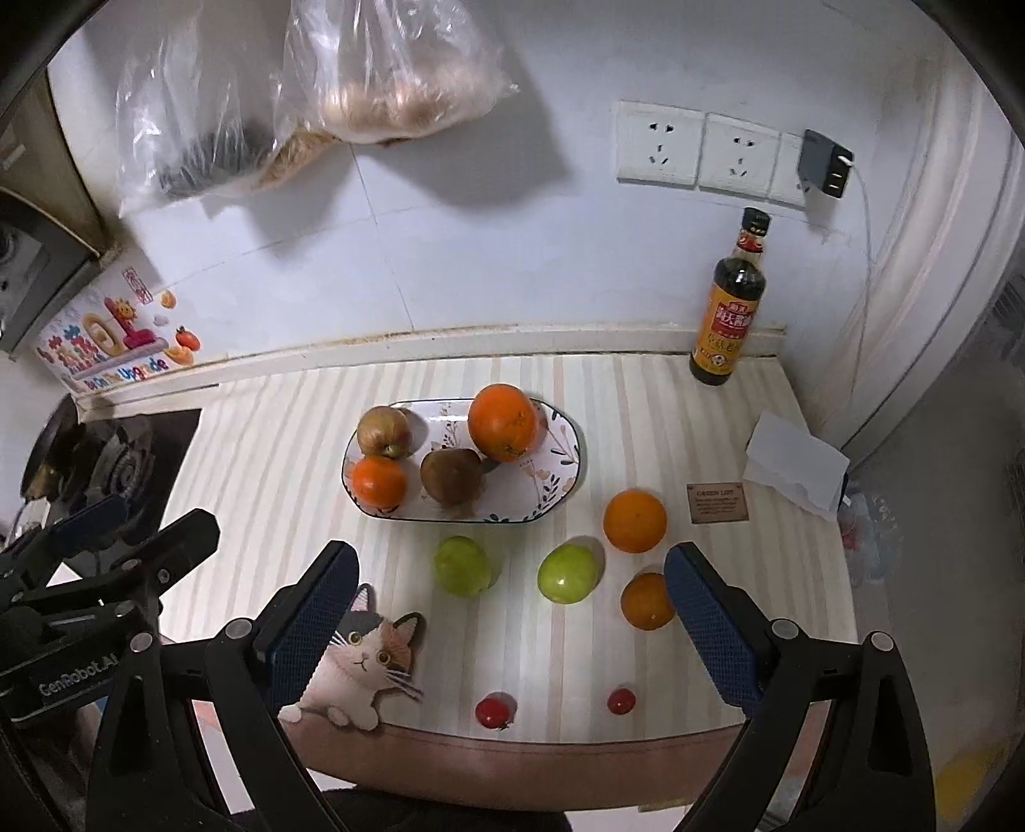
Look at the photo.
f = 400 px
Which of the red grape-like fruit seen at (x=621, y=700) and the big orange seen at (x=503, y=417) is the camera farther from?
big orange
Set the gripper width for the brown fruit seen at (x=450, y=472): how wide is it? Report lengths in centimetres. Just the number.
6.2
Planning a pinch grasp on the big orange seen at (x=503, y=417): how wide is it? Report lengths in centimetres. Just the number.
7.9
